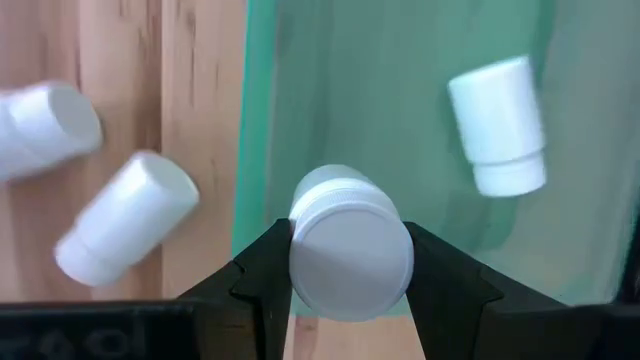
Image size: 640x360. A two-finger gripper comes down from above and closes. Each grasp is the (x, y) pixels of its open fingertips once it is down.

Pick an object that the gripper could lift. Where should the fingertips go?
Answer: [[478, 198], [491, 55]]

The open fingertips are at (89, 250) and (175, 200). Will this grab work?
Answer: No

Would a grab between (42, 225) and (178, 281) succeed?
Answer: Yes

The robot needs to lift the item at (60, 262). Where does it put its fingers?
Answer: [[98, 178], [181, 249]]

